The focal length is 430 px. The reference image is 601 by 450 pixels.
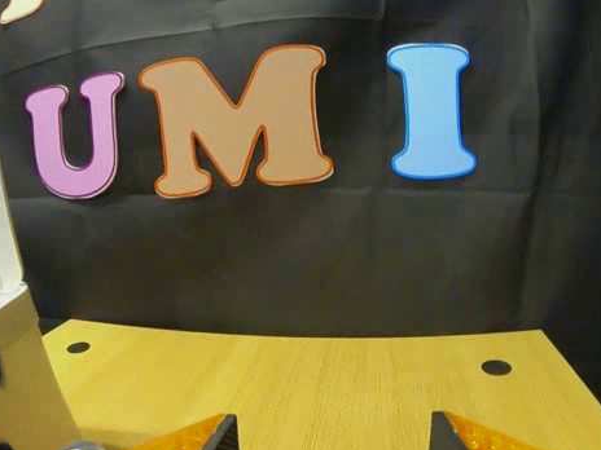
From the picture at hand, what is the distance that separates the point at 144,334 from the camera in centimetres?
85.6

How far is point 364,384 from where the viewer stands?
2.058 feet

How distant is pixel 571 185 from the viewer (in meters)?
0.698

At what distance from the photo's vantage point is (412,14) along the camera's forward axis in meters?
0.698

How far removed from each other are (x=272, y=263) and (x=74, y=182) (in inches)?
19.21

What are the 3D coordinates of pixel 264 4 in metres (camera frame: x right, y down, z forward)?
(-0.077, -0.495, 0.733)

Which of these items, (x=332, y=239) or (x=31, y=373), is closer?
(x=31, y=373)

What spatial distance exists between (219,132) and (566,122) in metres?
0.662

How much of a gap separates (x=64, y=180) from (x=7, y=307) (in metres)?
0.609

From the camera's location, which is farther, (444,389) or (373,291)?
(373,291)

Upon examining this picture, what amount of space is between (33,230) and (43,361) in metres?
0.652

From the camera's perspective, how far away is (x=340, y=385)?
0.629 m

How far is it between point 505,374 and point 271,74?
73.0 centimetres

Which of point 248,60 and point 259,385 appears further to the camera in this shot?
point 248,60

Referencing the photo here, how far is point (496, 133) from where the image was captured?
0.709 metres

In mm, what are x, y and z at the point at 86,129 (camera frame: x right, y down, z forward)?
(-459, -242, 813)

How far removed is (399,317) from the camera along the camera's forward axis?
796 mm

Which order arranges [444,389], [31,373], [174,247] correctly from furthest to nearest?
1. [174,247]
2. [444,389]
3. [31,373]

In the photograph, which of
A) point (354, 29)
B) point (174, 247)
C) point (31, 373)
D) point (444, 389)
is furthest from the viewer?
point (174, 247)

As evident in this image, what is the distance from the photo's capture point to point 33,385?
1.127ft

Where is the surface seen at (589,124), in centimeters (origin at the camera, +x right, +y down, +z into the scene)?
(55.5, -24.2, 67.3)

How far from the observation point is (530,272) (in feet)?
2.423

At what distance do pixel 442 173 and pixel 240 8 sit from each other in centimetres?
53.8
